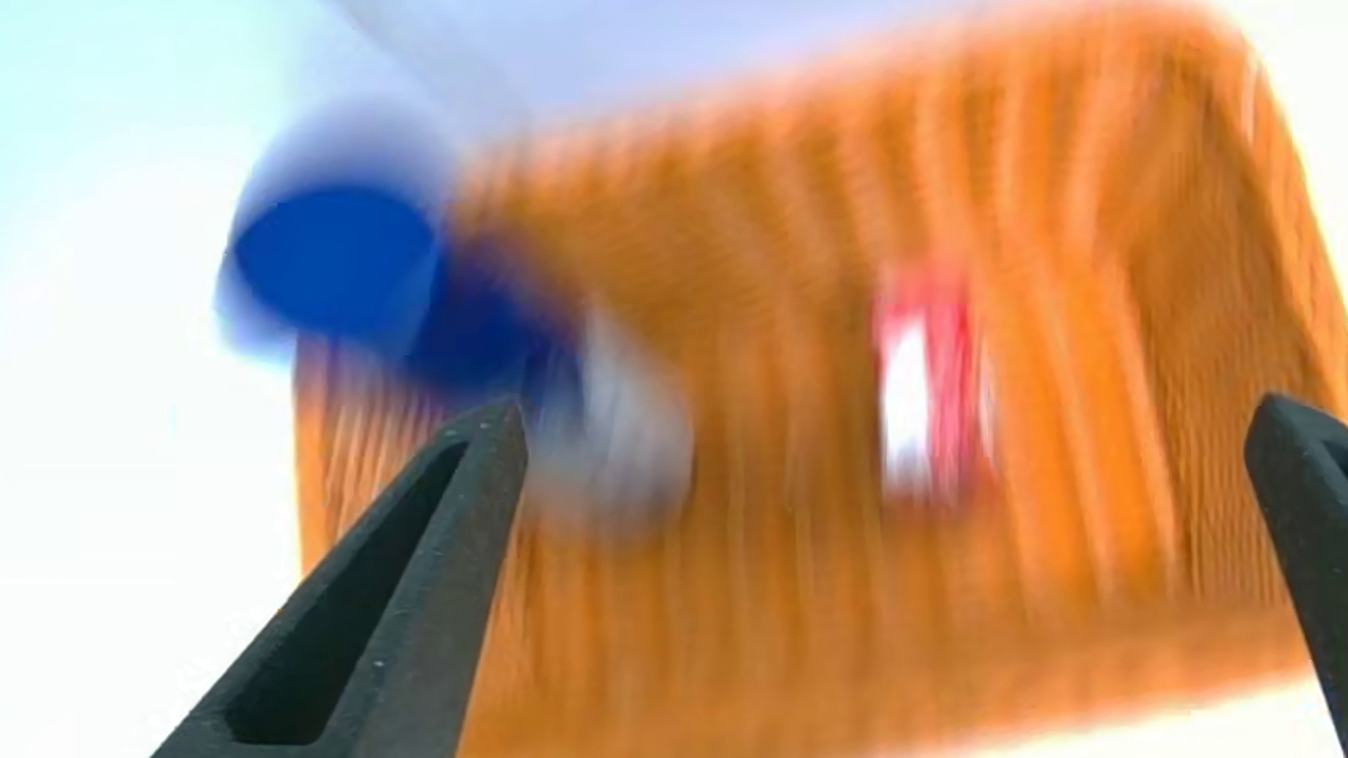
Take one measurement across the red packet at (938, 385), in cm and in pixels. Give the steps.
True span: about 2.7 cm
Endpoints: (878, 388), (984, 383)
Span in the image = sqrt((984 - 878)^2 + (388 - 383)^2) = 106 px
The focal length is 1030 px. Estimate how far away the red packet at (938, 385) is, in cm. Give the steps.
Depth = focal length * true span / span in the image = 1030 * 2.7 / 106 = 26.2 cm
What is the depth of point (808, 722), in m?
0.279
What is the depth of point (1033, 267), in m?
0.351
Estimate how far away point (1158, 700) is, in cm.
24.4
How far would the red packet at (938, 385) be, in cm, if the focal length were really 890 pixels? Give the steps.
Depth = focal length * true span / span in the image = 890 * 2.7 / 106 = 22.7 cm
